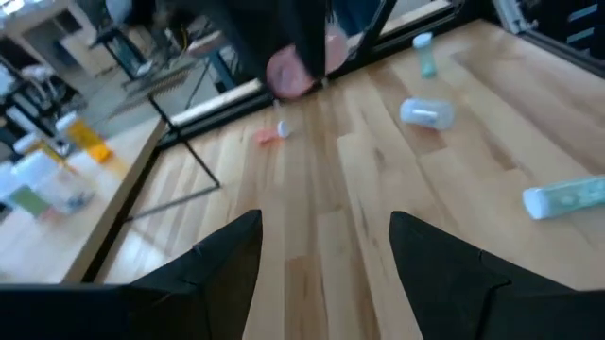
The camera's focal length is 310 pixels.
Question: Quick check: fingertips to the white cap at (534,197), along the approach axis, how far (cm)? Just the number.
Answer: 13.8

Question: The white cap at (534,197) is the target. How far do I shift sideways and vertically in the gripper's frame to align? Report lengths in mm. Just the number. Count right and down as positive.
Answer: (184, 52)

